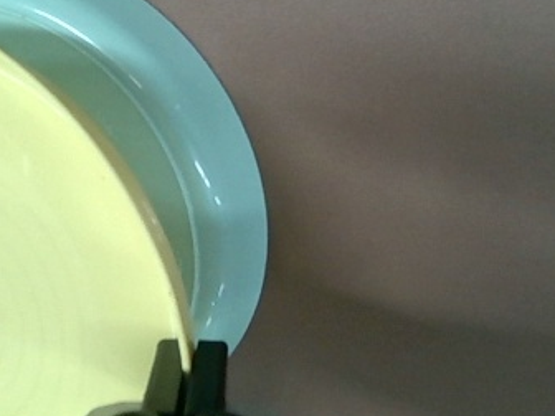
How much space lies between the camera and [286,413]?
229 mm

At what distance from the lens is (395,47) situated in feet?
0.581

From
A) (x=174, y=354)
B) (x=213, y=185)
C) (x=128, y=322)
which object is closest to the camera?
(x=174, y=354)

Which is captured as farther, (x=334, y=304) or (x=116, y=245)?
(x=334, y=304)

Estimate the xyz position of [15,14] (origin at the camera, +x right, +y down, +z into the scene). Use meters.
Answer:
(-0.082, -0.061, 0.191)

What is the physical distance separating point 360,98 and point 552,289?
78mm

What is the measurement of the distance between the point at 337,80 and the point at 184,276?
78mm

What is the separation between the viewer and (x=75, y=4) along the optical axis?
18.9 cm

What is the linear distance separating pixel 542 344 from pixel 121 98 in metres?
0.146

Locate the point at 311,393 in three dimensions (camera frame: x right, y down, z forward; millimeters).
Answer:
(11, 62, 224)

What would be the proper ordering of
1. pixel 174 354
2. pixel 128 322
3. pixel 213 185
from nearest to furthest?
1. pixel 174 354
2. pixel 128 322
3. pixel 213 185

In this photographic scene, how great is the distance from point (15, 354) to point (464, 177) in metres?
0.143

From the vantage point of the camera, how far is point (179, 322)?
15.0 cm

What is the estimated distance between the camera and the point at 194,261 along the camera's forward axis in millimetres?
205

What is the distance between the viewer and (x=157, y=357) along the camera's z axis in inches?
5.89

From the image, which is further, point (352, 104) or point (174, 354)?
point (352, 104)

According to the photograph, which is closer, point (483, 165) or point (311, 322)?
point (483, 165)

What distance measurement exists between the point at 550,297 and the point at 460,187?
0.137 feet

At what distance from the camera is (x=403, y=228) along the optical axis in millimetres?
195

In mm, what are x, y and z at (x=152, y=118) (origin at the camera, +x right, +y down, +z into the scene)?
(-38, -28, 193)

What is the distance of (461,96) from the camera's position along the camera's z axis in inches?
6.99

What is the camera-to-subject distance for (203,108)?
19.4cm

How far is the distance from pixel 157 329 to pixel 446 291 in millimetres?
87
